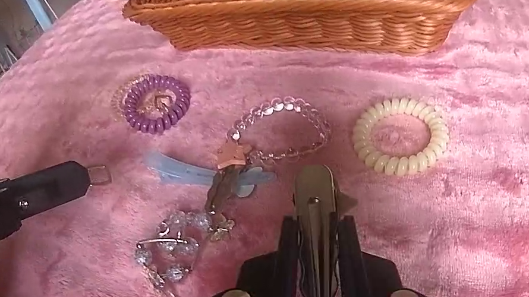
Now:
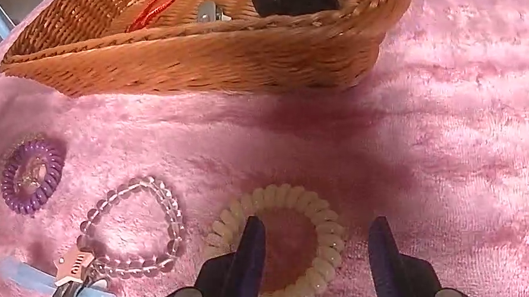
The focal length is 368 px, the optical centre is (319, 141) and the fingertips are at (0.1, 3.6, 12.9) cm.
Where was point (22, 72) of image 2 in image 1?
[153, 17]
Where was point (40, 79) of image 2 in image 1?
[164, 26]
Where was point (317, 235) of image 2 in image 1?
[430, 130]
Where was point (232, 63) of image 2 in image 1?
[353, 24]
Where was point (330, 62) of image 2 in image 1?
[426, 28]
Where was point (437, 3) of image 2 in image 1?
[482, 3]
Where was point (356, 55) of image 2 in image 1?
[441, 26]
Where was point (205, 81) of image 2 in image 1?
[325, 38]
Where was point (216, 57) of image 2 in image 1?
[341, 17]
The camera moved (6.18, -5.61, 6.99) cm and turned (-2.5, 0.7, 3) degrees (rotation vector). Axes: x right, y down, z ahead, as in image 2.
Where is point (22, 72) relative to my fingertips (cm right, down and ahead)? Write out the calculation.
In image 1: (153, 17)
Lens distortion: too large to triangulate
Depth ≈ 17.9 cm
Right of the camera ≈ -19.5 cm
Down from the camera ≈ -4.6 cm
Offset = (right, down, depth) − fingertips = (-19.5, -4.6, 17.9) − (0.1, 3.6, 12.9) = (-19.6, -8.2, 5.0) cm
Would the fingertips close on that exact spot? no
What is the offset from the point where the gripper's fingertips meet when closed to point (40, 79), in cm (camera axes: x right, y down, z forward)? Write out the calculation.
In image 1: (164, 26)
Lens distortion: too large to triangulate
Depth ≈ 20.3 cm
Right of the camera ≈ -19.9 cm
Down from the camera ≈ -4.5 cm
Offset = (right, down, depth) − fingertips = (-19.9, -4.5, 20.3) − (0.1, 3.6, 12.9) = (-20.0, -8.1, 7.4) cm
Would the fingertips close on that exact spot? no
